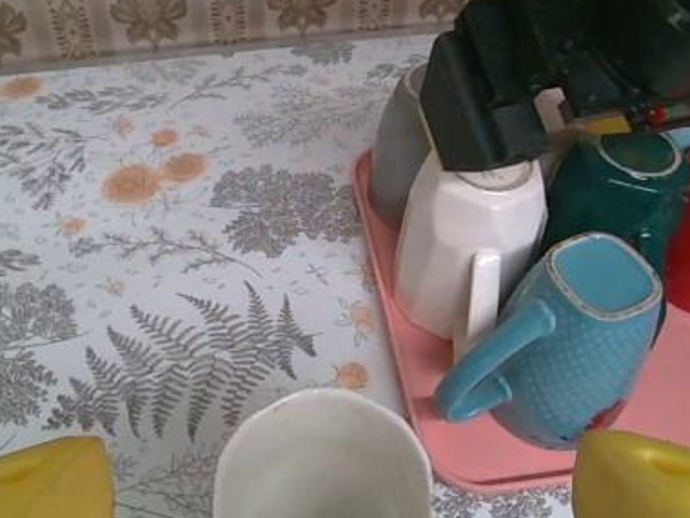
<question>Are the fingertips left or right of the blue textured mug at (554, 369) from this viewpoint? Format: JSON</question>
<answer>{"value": "left"}</answer>
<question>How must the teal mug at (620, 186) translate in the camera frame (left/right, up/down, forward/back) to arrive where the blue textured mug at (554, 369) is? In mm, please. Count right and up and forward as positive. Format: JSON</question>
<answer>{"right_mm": -46, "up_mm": -90, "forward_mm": -35}</answer>
